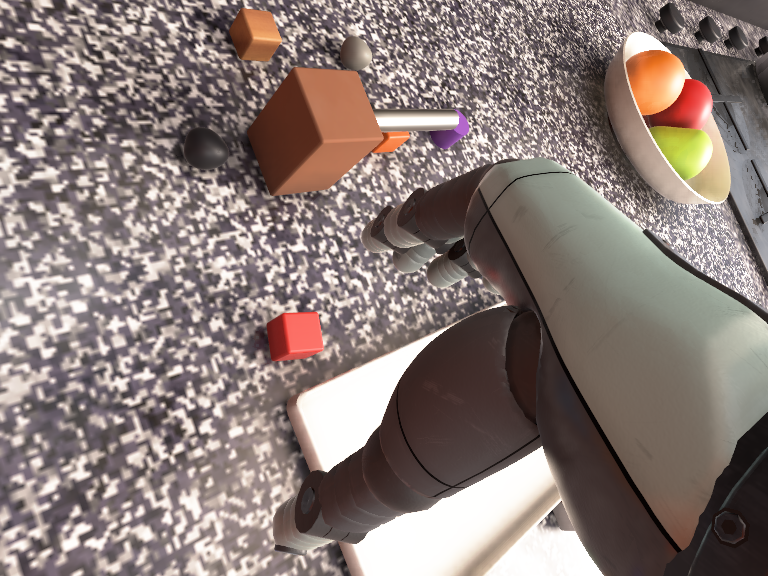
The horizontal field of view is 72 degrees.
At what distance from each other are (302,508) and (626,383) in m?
0.10

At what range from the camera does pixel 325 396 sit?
33.7cm

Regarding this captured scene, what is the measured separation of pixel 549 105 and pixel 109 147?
0.51 m

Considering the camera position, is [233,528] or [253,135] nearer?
[233,528]

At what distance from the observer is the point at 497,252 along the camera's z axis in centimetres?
11.7

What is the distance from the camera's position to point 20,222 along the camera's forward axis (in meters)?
0.27

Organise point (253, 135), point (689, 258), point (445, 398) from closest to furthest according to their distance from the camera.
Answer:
point (445, 398)
point (253, 135)
point (689, 258)

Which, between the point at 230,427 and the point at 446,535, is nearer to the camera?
the point at 230,427

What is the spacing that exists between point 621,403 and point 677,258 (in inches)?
1.43

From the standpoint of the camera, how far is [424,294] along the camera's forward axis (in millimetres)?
420

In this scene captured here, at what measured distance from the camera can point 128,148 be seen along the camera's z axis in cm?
31.4

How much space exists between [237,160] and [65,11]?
128mm

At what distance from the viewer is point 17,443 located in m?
0.24

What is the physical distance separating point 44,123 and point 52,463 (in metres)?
0.18

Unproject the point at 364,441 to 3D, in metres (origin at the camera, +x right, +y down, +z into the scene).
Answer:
(-0.013, 0.100, 0.343)

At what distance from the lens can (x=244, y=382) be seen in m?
0.31

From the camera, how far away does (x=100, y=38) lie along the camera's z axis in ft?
1.07

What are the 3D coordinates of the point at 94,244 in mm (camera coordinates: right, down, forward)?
(-157, -24, 286)

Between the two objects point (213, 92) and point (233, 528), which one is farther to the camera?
point (213, 92)

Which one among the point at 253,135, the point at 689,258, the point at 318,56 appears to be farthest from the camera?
the point at 689,258

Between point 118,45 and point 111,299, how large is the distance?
16.6 cm

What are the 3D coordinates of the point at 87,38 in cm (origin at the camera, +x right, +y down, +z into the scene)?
(-18.0, -15.1, 32.0)

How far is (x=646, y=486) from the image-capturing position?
6.9 cm
